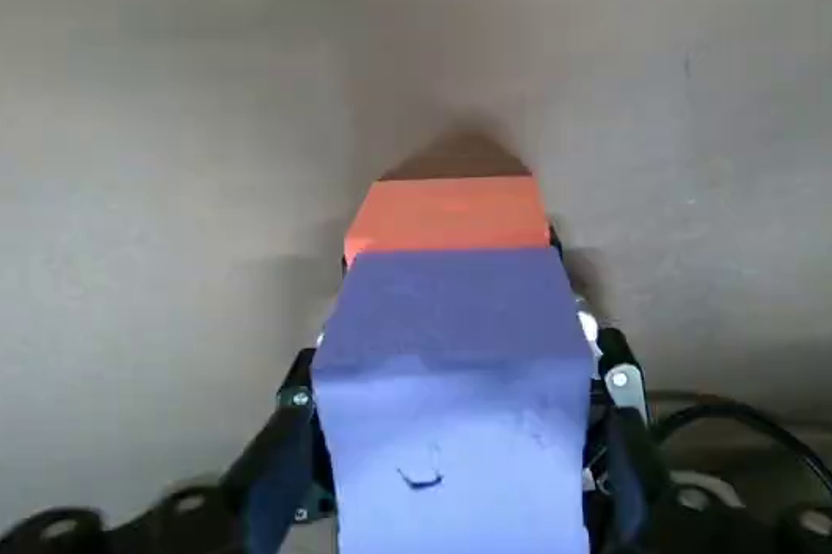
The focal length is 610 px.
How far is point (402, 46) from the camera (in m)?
0.218
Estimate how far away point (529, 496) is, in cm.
13.2
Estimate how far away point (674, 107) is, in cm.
22.7
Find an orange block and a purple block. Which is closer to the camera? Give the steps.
Orange block: pixel (437, 212), depth: about 20.0 cm
Purple block: pixel (451, 364), depth: about 12.2 cm
Compare the depths: 12.2 < 20.0
Closer to the camera: purple block
